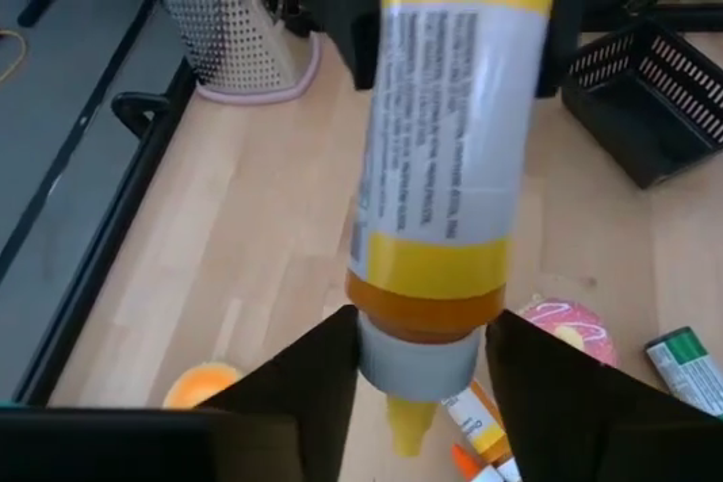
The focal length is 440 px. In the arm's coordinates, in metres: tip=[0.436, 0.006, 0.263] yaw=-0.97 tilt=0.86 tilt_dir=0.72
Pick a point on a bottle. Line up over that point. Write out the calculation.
Bottle: at (444, 176)
Going straight down, the gripper lands at: (420, 324)
Error right in the image ~ 0.007 m
Error up in the image ~ 0.014 m
Image right, in the arm's axes = (cos(yaw), sin(yaw)) = (cos(-0.97), sin(-0.97)) = (0.565, -0.825)
Image up, in the arm's axes = (-sin(yaw), cos(yaw)) = (0.825, 0.565)
Move = error right * image right + error up * image up = 0.007 * (0.565, -0.825) + 0.014 * (0.825, 0.565) = (0.016, 0.002) m
Goal = tip + move = (0.436, 0.006) + (0.016, 0.002) = (0.452, 0.008) m
Length of the move = sqrt(0.016**2 + 0.002**2) = 0.016 m
Lined up before the move (within 0.02 m)? 0.016 < 0.02, so yes
